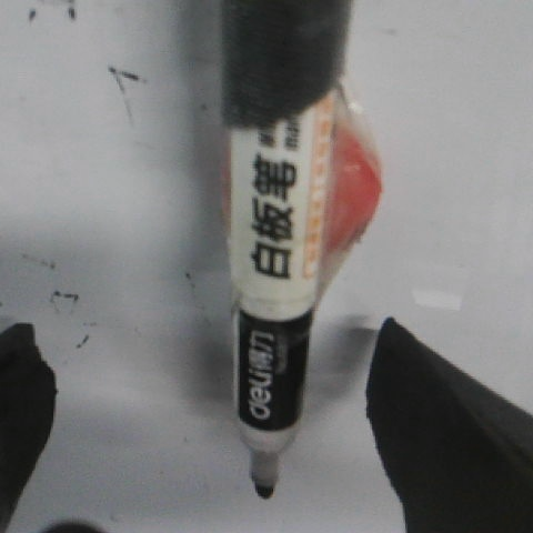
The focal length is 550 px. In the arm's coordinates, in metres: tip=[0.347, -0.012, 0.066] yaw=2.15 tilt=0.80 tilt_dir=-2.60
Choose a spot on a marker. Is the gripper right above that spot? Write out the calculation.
Marker: at (280, 279)
Going straight down, the gripper lands at: (204, 414)
Gap right in the image ≈ 0.007 m
Gap up in the image ≈ 0.013 m
Image right, in the arm's axes = (cos(yaw), sin(yaw)) = (cos(2.15), sin(2.15)) = (-0.547, 0.837)
Image up, in the arm's axes = (-sin(yaw), cos(yaw)) = (-0.837, -0.547)
Move = gap right × image right + gap up × image up = 0.007 × (-0.547, 0.837) + 0.013 × (-0.837, -0.547) = (-0.015, -0.001) m
New position = tip + move = (0.347, -0.012) + (-0.015, -0.001) = (0.332, -0.013) m
Length of the move = √((-0.015)² + (-0.001)²) = 0.015 m
Lined up (within 0.02 m)? 0.015 < 0.02, so yes
